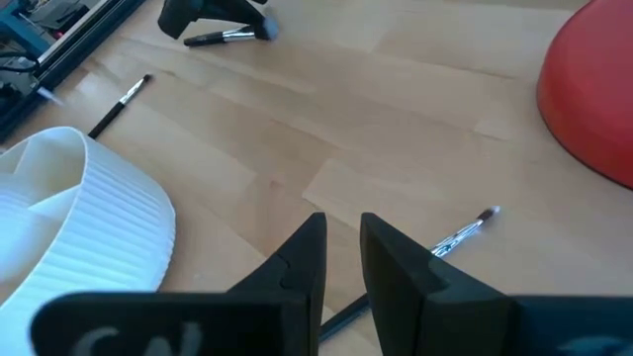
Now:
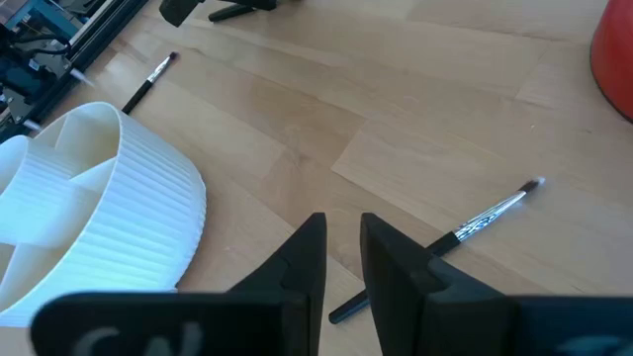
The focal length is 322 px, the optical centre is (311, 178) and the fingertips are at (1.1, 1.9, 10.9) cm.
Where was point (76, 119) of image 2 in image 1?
[39, 143]
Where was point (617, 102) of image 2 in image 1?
[560, 138]
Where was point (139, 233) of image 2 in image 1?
[107, 253]
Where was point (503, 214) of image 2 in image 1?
[462, 242]
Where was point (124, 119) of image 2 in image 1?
[90, 144]
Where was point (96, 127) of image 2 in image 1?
[60, 152]
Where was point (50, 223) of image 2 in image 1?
[6, 252]
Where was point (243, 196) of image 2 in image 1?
[214, 223]
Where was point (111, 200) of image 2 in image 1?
[77, 219]
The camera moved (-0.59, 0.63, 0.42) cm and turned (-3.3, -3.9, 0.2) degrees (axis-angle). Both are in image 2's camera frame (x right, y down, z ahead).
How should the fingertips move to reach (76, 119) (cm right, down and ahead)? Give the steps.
In image 1: (39, 143)
Lens distortion: small
Without the rotation = (39, 143) rotated by (3.3, 3.9, -0.2) degrees = (73, 127)
Shift in y = 127 - 119 = 8 px, too small to triangulate
Depth by eye ≈ 24.7 cm
Right of the camera ≈ -18.3 cm
Down from the camera ≈ -4.6 cm
Offset = (right, down, depth) - fingertips = (-18.3, -4.6, 24.7) - (1.1, 1.9, 10.9) = (-19.4, -6.5, 13.8) cm
Between the fingers? no
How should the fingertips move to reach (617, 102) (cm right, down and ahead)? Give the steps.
In image 1: (560, 138)
Lens distortion: small
Without the rotation = (560, 138) rotated by (3.3, 3.9, -0.2) degrees = (599, 115)
Shift in x = 599 - 617 = -18 px
Pixels from centre = 599 - 311 = 288 px
Depth = (focal length × move right - pixels from centre × move ahead) / shift = (322 × (-0.59) - 288 × 0.42) / (-18) = (-189.98 - 120.96) / (-18) = -310.94 / (-18) = 17.3 cm
Right of the camera ≈ 16.6 cm
Down from the camera ≈ -4.2 cm
Offset = (right, down, depth) - fingertips = (16.6, -4.2, 17.3) - (1.1, 1.9, 10.9) = (15.5, -6.1, 6.4) cm
Between the fingers? no
